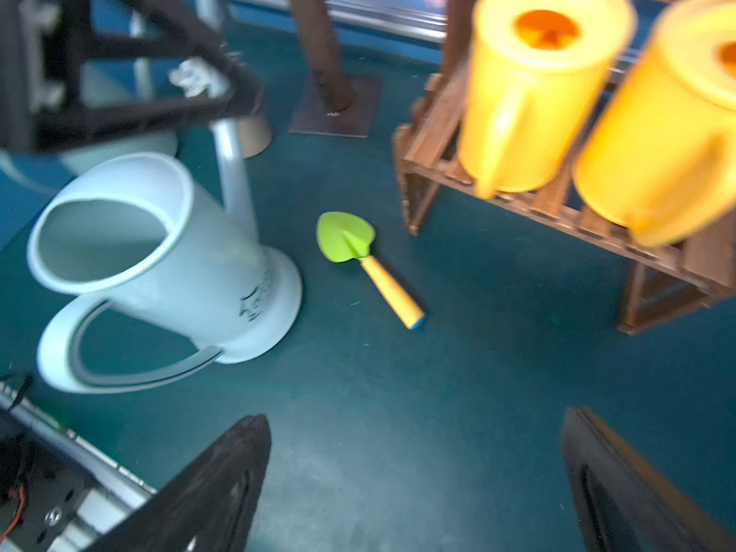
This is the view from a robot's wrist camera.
Query: to point at the small yellow plastic watering can located at column 506, row 148 how must the gripper move in left right and up down
(Unit: inches)
Result: 2.8 to the right and 2.3 up
Query: How far to the side of the end effector does the yellow handle located at column 395, row 294 lie in inches?
Result: 0.3 to the left
Query: How much reach is still needed along the approach axis to get level with the small yellow plastic watering can located at column 506, row 148 in inches?
Result: 6.5
